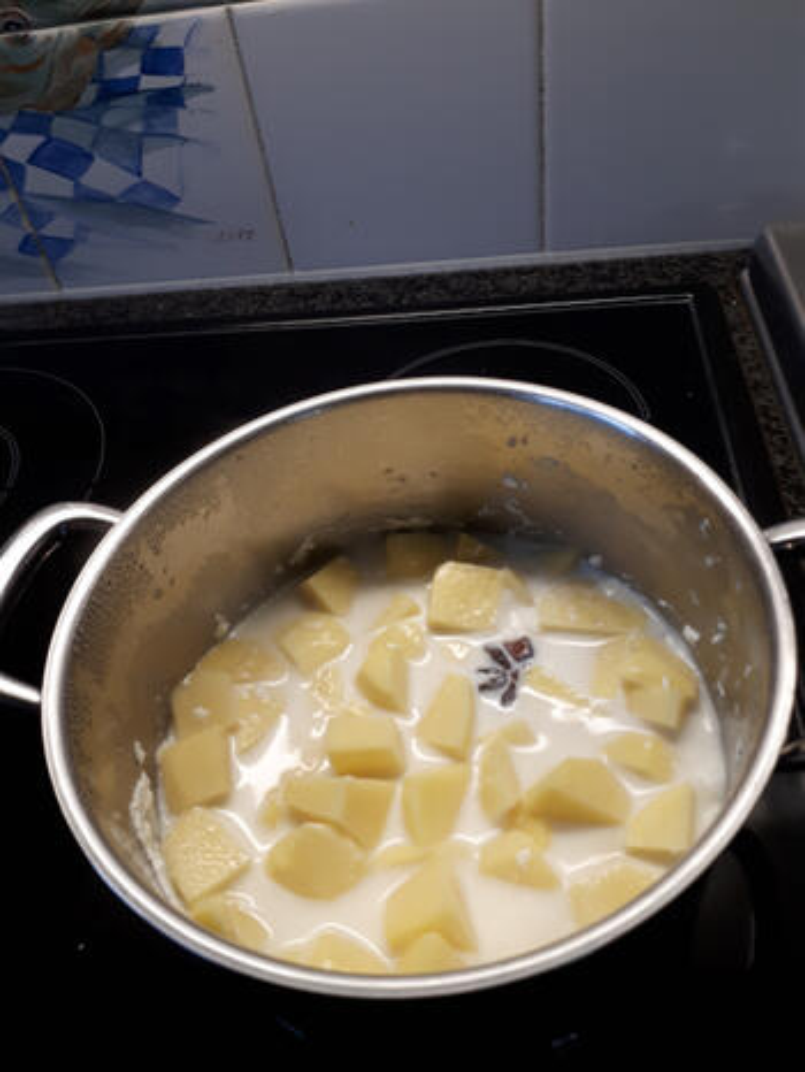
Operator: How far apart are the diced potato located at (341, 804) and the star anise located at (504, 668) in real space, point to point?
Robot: 8.9 cm
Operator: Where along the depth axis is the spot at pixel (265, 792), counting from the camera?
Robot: 56.8 cm
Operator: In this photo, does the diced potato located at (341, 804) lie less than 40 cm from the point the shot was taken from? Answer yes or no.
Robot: No
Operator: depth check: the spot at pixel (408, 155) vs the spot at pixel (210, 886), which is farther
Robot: The spot at pixel (408, 155)
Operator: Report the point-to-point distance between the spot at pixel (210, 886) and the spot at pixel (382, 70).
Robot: 34.5 cm
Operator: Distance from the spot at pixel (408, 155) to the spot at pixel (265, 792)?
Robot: 29.1 cm
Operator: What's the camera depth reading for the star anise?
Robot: 59.0 cm
